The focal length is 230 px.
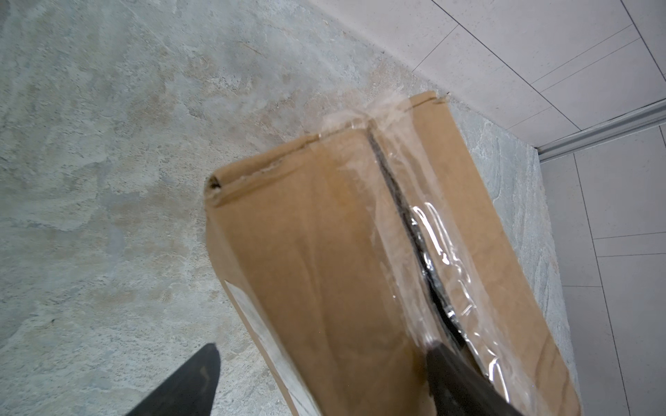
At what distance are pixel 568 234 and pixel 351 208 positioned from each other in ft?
2.465

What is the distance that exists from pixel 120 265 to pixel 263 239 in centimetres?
17.0

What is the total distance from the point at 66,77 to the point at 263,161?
22.3cm

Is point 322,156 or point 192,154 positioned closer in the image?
point 322,156

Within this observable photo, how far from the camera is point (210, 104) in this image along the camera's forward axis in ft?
0.739

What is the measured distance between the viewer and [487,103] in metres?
0.486

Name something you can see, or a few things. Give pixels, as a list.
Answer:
- white shipping label (259,324)

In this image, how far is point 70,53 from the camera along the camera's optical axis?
182mm

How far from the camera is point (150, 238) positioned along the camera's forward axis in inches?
7.25

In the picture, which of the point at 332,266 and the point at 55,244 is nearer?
the point at 332,266

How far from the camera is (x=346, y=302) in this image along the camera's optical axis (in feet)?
0.253

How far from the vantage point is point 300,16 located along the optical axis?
300mm

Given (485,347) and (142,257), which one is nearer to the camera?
(485,347)

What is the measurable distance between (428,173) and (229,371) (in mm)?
204

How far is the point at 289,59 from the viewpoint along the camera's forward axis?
279 millimetres

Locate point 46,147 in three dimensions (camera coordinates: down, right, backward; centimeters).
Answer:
(-5.1, -19.7, -16.6)

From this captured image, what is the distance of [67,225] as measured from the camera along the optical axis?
0.163m

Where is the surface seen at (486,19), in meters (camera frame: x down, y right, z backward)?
(-0.279, 0.242, -0.342)
